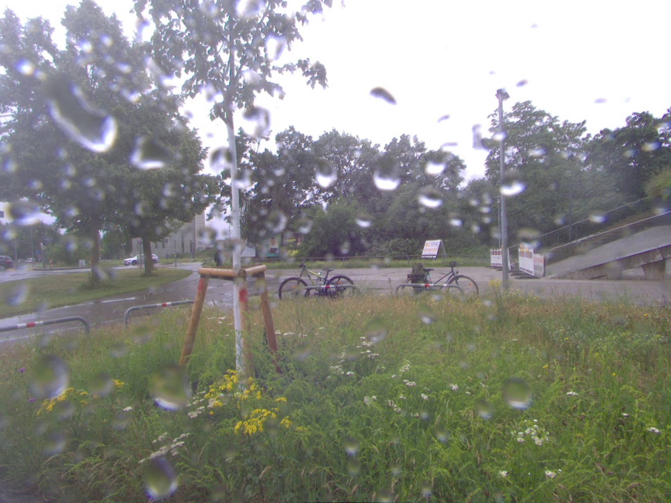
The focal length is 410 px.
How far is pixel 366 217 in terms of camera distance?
45.8 meters

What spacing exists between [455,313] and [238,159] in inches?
183

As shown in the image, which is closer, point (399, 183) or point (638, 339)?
point (638, 339)

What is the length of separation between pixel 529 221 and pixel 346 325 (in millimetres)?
40070

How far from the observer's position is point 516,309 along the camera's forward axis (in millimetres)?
6643

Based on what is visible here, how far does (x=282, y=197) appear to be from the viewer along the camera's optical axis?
160ft

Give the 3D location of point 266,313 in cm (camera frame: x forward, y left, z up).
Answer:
(364, 61, -53)

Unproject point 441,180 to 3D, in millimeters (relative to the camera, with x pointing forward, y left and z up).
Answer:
(48050, -12446, 7950)

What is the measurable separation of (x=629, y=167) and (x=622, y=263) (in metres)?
26.9

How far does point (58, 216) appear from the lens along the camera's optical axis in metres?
23.0

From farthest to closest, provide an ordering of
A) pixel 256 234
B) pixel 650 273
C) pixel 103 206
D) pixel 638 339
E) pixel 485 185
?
1. pixel 256 234
2. pixel 485 185
3. pixel 103 206
4. pixel 650 273
5. pixel 638 339

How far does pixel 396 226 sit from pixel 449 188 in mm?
9225

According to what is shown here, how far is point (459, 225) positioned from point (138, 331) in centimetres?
3581

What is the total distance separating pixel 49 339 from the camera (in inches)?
218

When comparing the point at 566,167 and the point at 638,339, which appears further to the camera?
the point at 566,167

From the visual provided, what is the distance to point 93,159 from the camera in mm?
14857

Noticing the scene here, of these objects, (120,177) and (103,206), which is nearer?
(120,177)

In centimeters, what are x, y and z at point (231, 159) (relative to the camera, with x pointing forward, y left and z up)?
(337, 84, 72)

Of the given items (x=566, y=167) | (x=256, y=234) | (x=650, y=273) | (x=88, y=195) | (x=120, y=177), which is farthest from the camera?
(x=256, y=234)

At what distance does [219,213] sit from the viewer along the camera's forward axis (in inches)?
1879

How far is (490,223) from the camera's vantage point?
41711 millimetres

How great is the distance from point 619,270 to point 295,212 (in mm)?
39114

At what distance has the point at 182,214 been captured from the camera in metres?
26.1
